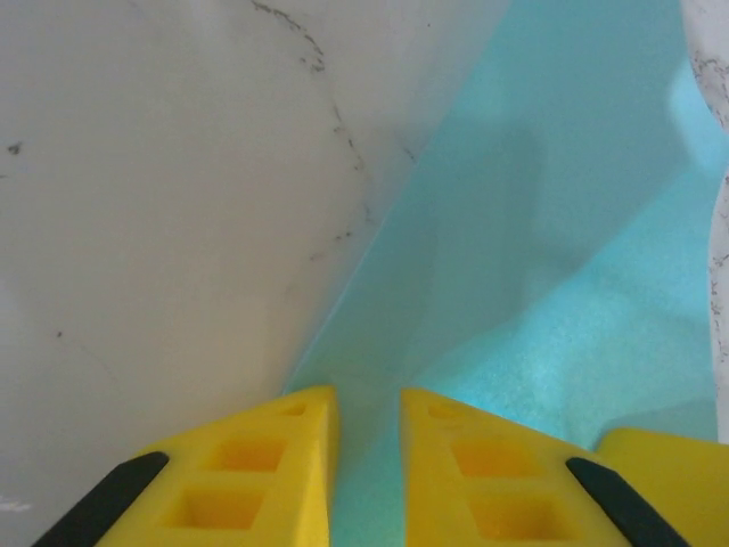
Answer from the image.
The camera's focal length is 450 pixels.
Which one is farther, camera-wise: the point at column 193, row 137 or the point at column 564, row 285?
the point at column 564, row 285

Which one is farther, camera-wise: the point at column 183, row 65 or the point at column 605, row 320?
the point at column 605, row 320

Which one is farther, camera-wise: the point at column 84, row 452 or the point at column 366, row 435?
the point at column 366, row 435

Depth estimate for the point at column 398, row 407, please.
~100 millimetres

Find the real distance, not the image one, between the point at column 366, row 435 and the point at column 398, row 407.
~9 millimetres

